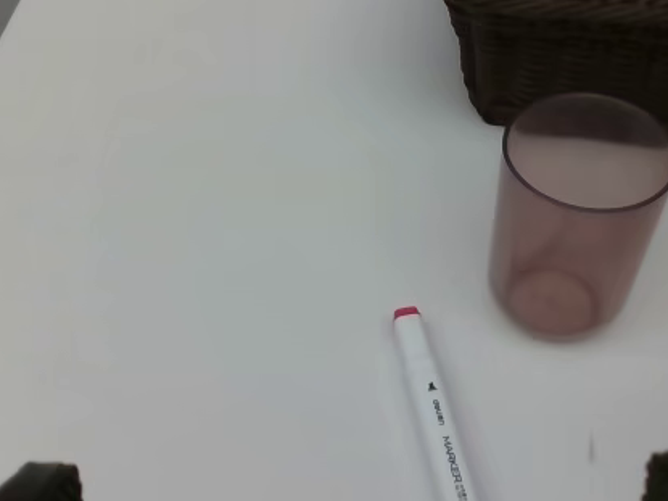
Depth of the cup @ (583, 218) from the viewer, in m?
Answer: 0.344 m.
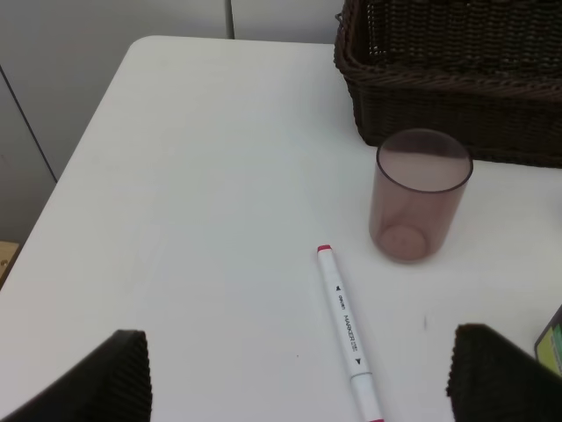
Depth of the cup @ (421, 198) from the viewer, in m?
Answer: 0.344 m.
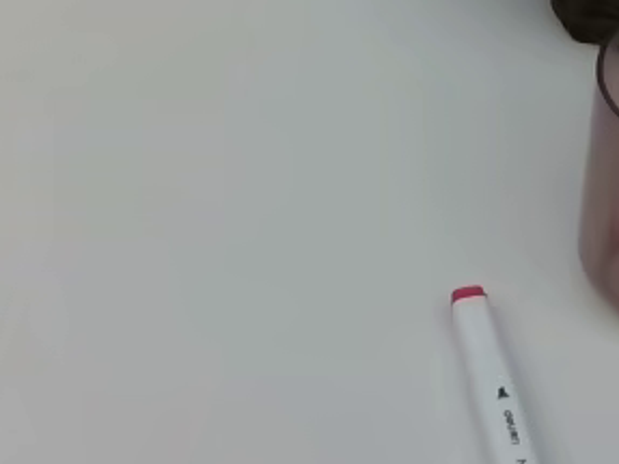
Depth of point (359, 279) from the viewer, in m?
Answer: 0.423 m.
